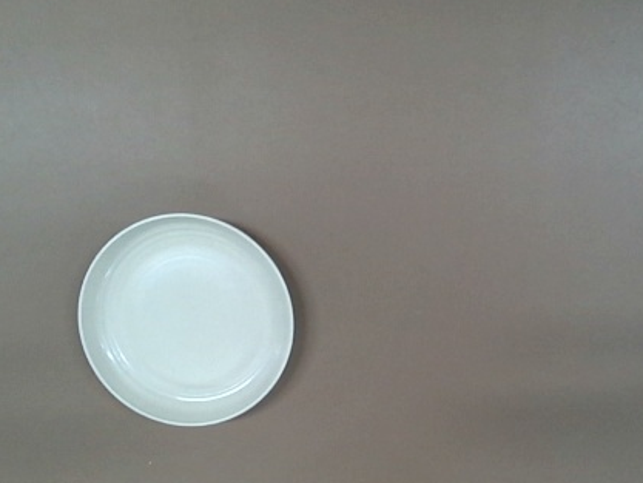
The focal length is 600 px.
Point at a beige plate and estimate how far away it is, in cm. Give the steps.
Position in the image: (184, 320)
Edge pixels: (77, 320), (293, 320)
Size in the image = 293 - 77 = 216 px
Actual size: about 20.0 cm
Depth = focal length * actual size / size in the image = 600 * 20.0 / 216 = 55.6 cm
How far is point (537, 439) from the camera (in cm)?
58.2
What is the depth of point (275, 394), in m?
0.580
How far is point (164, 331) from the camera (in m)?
0.565
